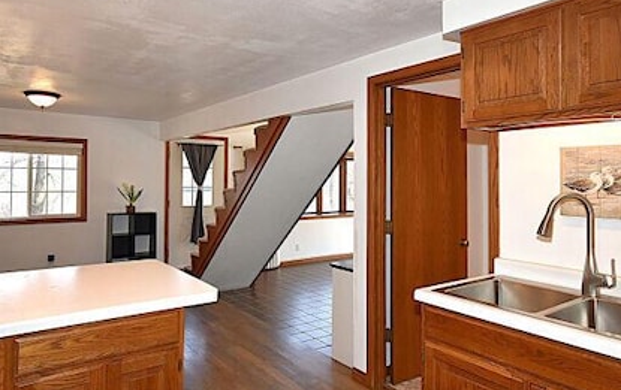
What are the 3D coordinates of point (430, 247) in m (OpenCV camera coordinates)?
(0.88, 0.39, 3.46)

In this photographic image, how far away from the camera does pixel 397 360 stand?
129 inches

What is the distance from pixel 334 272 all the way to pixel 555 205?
206 centimetres

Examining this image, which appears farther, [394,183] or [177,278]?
[394,183]

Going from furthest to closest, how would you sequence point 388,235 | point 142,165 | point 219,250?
point 142,165 → point 219,250 → point 388,235

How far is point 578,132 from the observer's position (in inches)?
87.2

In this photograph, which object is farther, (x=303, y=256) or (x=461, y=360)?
(x=303, y=256)

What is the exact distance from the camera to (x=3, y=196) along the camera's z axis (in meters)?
5.74

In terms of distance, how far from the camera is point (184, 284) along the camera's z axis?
6.95ft

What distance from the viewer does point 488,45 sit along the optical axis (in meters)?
2.15

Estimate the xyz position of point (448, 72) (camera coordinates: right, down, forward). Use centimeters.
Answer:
(83, -74, 283)

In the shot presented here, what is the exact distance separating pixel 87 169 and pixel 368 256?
4.61 m

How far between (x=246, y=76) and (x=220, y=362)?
2.35 m

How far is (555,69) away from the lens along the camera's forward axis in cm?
190

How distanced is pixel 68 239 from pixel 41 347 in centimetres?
501

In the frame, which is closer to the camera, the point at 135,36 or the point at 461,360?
the point at 461,360

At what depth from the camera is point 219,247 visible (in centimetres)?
551

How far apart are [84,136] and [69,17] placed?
160 inches

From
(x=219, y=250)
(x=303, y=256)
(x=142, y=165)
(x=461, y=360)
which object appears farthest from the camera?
(x=303, y=256)

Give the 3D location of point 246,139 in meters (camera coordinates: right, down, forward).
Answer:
(-1.05, -0.90, 7.54)

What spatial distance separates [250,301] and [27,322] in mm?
4064

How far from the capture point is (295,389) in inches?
125

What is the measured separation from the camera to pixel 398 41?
2940 millimetres
